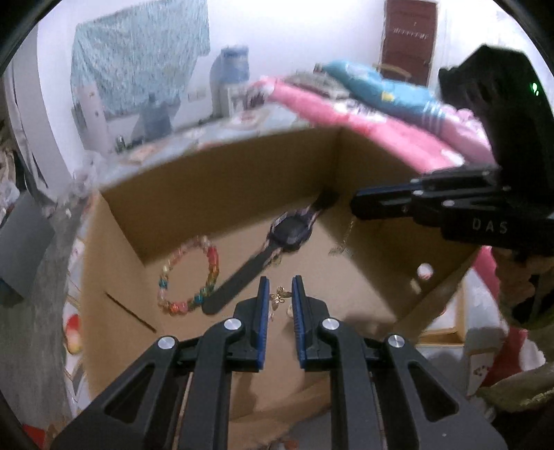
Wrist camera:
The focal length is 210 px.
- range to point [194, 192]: 212 millimetres
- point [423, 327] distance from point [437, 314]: 14 millimetres
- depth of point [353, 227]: 268 millimetres
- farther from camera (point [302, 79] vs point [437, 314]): point [302, 79]
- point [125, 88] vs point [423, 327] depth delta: 1051 millimetres
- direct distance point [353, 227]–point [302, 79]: 700 millimetres
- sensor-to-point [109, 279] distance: 122 millimetres
